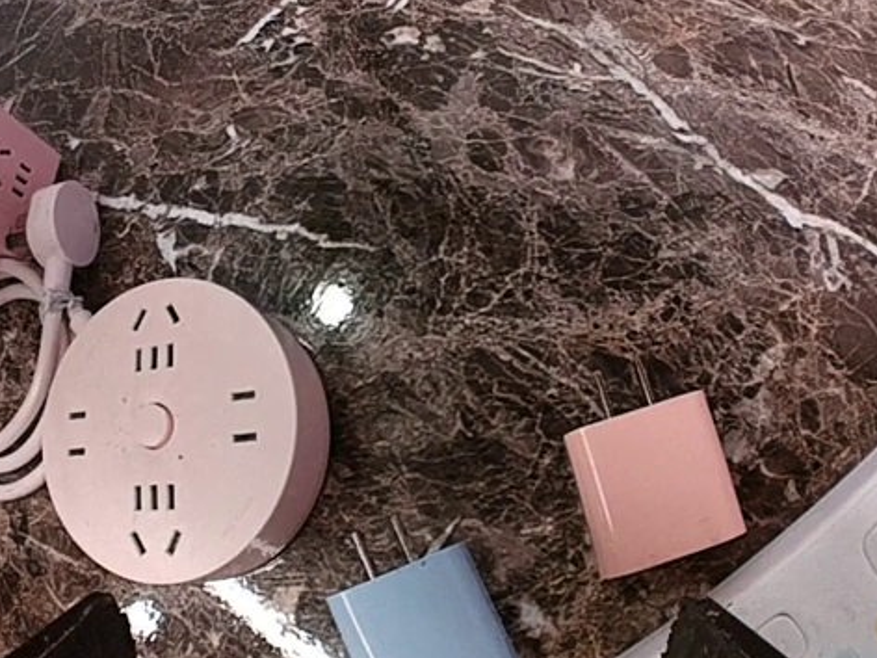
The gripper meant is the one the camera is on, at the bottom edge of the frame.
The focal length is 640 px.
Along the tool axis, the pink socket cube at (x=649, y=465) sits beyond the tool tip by 0.062 meters.
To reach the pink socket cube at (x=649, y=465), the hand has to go right.
